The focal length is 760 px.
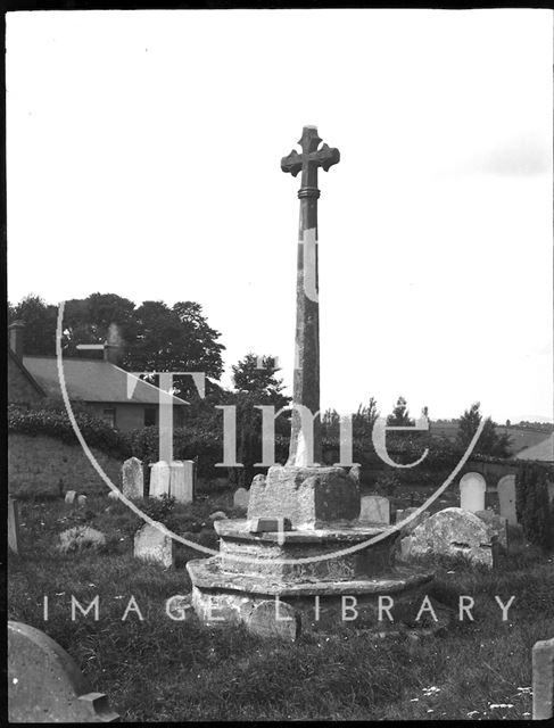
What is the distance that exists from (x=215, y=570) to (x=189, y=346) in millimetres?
20757

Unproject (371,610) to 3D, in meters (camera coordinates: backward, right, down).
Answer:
(-6.53, 0.82, 2.13)

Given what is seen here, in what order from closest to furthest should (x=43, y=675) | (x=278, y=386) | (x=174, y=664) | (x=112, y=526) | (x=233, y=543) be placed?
(x=43, y=675) → (x=174, y=664) → (x=233, y=543) → (x=112, y=526) → (x=278, y=386)

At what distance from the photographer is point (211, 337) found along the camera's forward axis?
1093 inches

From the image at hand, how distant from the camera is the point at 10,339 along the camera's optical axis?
29.6m

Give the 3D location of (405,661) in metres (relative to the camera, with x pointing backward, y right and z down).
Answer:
(-5.73, 0.98, 2.26)

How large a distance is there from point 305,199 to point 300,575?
3645 millimetres

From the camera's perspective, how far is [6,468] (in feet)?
13.6

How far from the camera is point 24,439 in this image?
20.9 meters

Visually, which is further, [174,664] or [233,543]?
[233,543]

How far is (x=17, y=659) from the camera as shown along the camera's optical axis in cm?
345

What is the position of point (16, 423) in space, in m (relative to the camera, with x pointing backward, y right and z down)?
(-20.91, -7.21, 1.65)

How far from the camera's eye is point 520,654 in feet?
18.7

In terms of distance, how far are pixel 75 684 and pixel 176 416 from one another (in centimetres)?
2660

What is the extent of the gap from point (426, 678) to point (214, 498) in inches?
541

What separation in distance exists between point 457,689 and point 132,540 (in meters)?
6.88

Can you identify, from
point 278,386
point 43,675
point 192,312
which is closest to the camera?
point 43,675

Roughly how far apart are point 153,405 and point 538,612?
26.8m

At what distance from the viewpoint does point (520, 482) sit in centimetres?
1295

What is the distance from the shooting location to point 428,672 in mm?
5480

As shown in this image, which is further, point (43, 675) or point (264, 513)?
point (264, 513)

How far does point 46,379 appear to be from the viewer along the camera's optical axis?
31.1 metres

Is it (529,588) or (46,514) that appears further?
(46,514)
